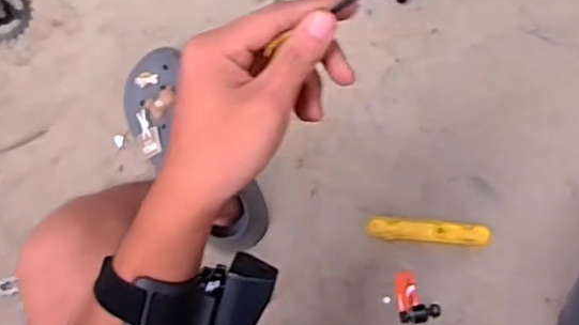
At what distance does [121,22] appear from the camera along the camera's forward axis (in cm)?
94.0

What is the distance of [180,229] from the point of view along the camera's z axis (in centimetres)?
36.1

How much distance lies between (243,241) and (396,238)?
19.2 centimetres

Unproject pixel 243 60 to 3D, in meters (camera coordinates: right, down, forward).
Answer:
(-0.024, -0.054, 0.358)

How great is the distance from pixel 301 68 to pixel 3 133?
26.41 inches

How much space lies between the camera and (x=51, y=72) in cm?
93.0

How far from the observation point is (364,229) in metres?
0.861

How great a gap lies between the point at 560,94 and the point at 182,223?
63.4 centimetres

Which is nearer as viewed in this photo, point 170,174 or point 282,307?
point 170,174

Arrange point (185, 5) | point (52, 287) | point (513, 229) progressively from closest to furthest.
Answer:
point (52, 287) < point (513, 229) < point (185, 5)

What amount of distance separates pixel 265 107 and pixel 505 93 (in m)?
0.594

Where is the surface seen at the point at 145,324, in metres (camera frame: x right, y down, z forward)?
(-0.079, 0.089, 0.365)

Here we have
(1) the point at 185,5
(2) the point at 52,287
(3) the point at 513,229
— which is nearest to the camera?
(2) the point at 52,287

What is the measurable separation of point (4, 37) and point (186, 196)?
2.338ft

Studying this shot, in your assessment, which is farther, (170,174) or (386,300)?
(386,300)

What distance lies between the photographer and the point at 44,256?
1.403ft

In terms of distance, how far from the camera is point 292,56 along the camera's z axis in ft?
1.158

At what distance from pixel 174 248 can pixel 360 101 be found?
57.9 centimetres

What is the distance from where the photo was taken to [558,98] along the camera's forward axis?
2.774ft

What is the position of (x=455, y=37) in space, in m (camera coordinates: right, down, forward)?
(0.217, -0.163, 0.900)

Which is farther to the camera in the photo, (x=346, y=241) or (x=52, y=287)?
(x=346, y=241)

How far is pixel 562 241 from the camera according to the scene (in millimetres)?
807

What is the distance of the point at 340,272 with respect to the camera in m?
0.862
